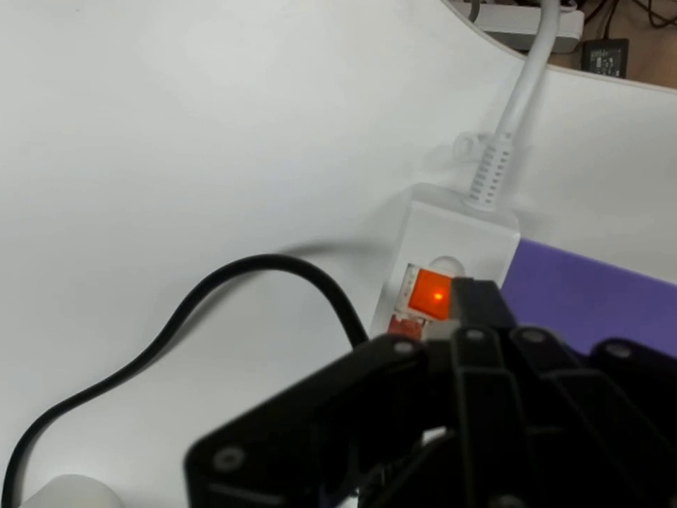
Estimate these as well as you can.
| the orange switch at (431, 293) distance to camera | 22.4 cm |
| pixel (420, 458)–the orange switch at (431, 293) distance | 14.0 cm |
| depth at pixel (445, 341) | 13.1 cm |
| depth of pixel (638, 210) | 23.0 cm |
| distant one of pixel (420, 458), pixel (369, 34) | pixel (369, 34) |
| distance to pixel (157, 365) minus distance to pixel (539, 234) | 7.2 cm |
